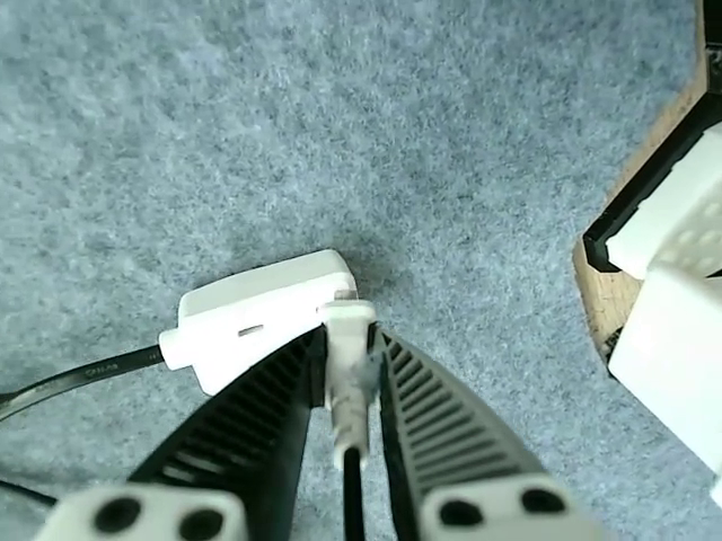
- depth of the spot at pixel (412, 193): 15 cm
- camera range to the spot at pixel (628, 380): 18 cm
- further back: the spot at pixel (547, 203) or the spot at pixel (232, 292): the spot at pixel (547, 203)
